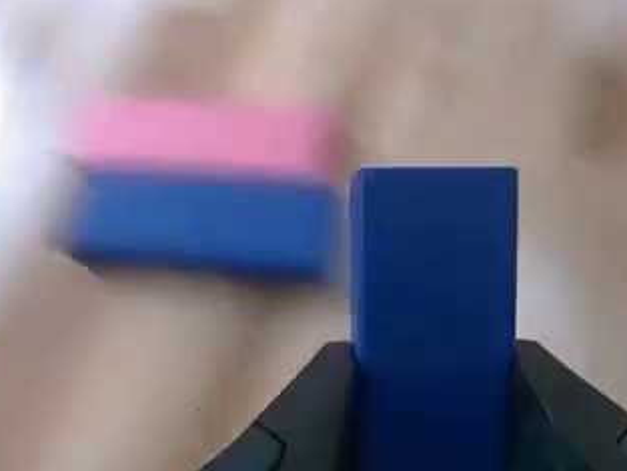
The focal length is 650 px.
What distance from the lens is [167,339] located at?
17.4 cm

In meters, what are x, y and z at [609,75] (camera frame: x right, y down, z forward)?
(0.085, -0.046, 0.182)

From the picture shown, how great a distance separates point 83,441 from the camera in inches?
6.56

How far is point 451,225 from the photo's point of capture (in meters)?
0.093

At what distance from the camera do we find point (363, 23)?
207 millimetres

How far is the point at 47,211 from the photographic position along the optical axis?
199 mm

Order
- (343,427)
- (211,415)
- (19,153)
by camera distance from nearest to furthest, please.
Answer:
(343,427) → (211,415) → (19,153)

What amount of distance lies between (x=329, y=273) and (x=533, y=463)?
0.296ft

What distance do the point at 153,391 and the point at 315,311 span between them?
46 mm

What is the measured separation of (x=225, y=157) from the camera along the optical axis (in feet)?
0.583

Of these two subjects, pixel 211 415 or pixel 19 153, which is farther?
pixel 19 153

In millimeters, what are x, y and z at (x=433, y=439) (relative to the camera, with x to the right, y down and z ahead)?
(18, 30, 92)

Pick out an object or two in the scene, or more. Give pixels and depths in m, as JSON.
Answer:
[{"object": "blue block", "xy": [433, 369], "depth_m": 0.092}]

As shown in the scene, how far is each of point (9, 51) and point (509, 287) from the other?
204 millimetres

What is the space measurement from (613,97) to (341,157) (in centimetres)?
7.9

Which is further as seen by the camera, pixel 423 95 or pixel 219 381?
pixel 423 95

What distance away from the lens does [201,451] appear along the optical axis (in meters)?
0.160

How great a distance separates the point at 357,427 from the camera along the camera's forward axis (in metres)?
0.087
